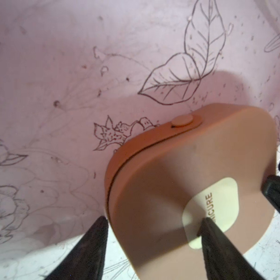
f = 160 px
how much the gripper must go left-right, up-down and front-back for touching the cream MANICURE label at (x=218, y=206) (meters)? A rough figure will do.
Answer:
Approximately 0.04 m right, 0.01 m up and 0.00 m forward.
